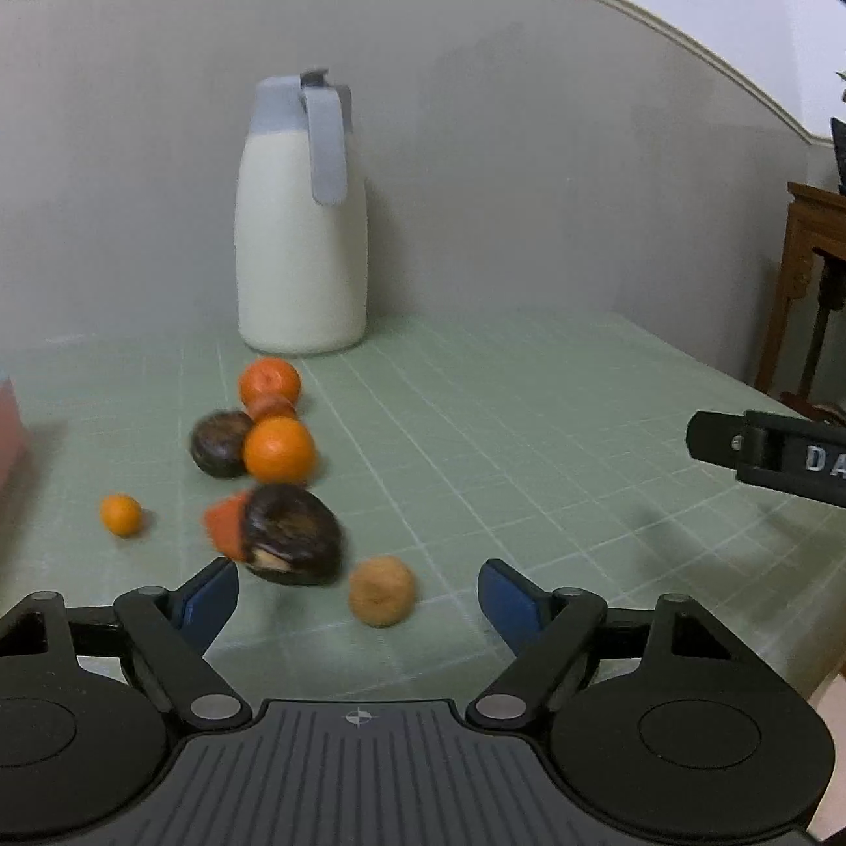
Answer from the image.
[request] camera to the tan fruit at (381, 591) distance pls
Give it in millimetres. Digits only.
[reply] 168
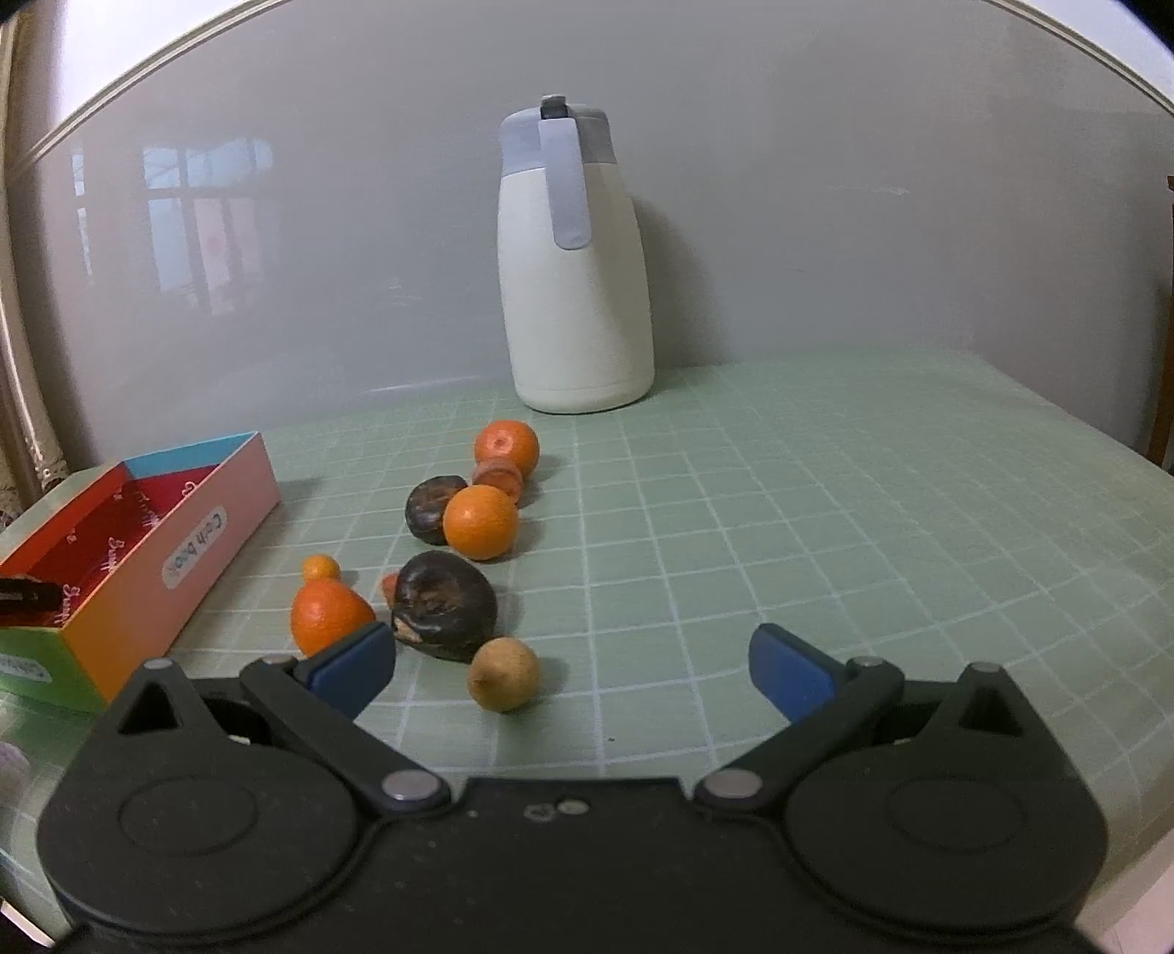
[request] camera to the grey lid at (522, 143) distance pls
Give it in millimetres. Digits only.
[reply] 353
